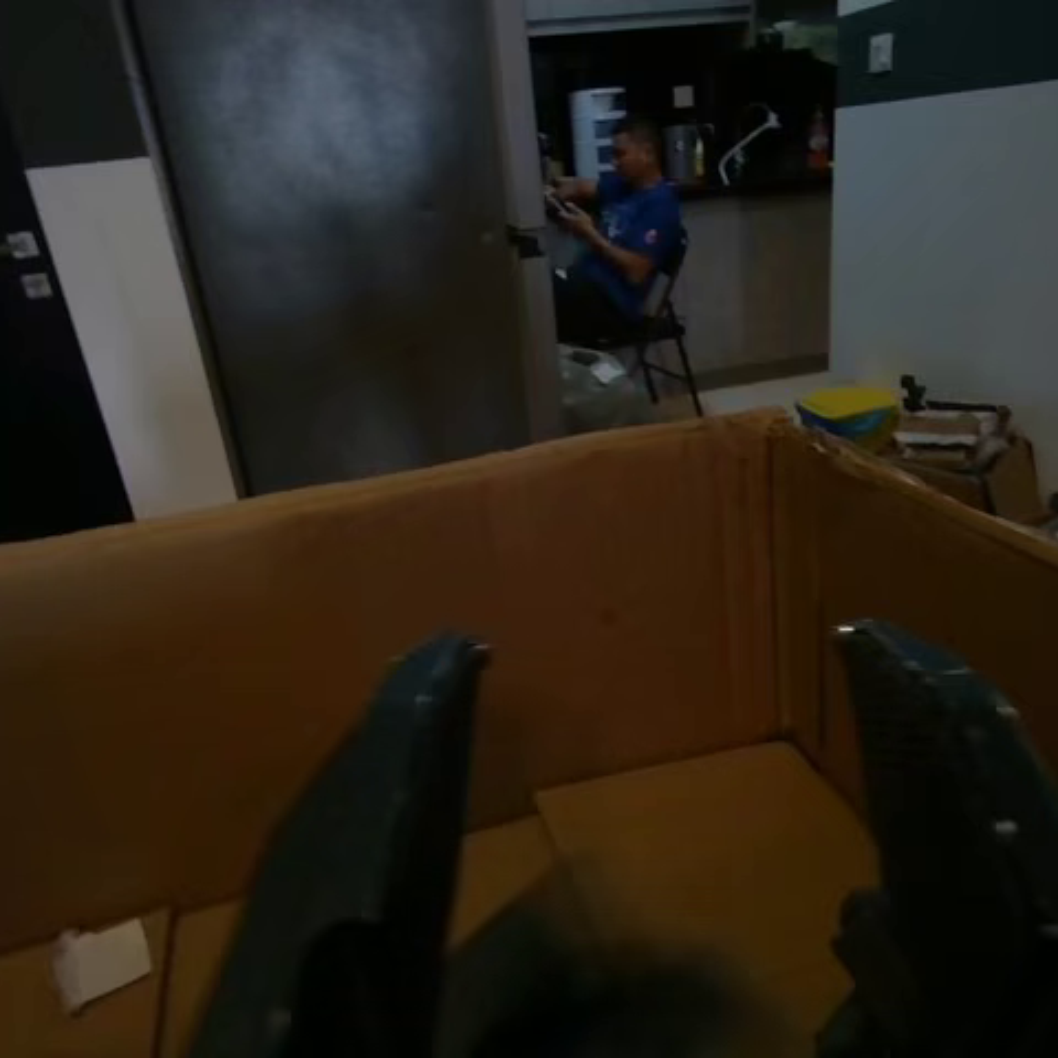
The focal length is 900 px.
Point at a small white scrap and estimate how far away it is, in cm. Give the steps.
Location: (89, 962)
Edges: (53, 976), (150, 955)
Size in pixels = √((150 - 53)² + (976 - 955)²) = 99 px
Actual size ≈ 5.0 cm
Depth = focal length × actual size / size in pixels = 900 × 5.0 / 99 = 45.5 cm
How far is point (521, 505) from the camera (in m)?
0.493
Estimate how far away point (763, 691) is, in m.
0.554
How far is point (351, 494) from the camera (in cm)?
47.2
